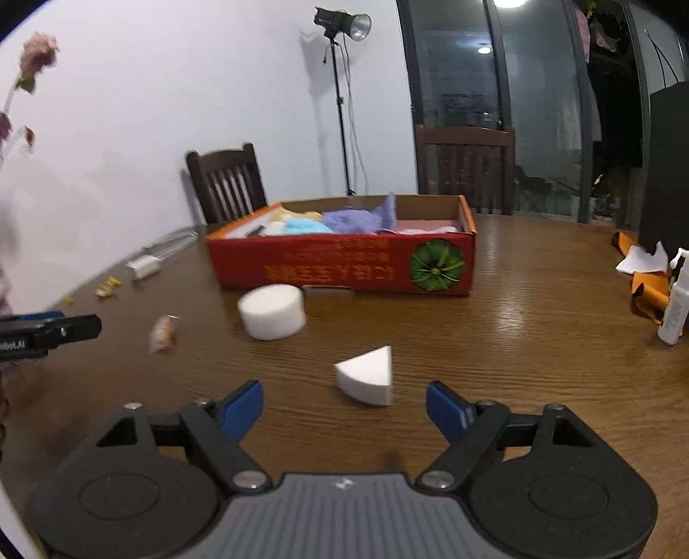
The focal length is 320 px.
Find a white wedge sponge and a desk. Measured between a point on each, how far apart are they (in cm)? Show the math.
White wedge sponge: at (368, 380), depth ~ 20.6 cm
Desk: at (538, 344), depth ~ 24.2 cm
Gap across the image ~ 15.3 cm
Depth gap = 24.2 - 20.6 = 3.6 cm
Distance = sqrt(gap across the image**2 + depth gap**2) = sqrt(15.3**2 + 3.6**2) = 15.7 cm
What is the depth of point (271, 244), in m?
0.354
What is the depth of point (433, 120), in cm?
170.5
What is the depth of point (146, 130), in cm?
68.0
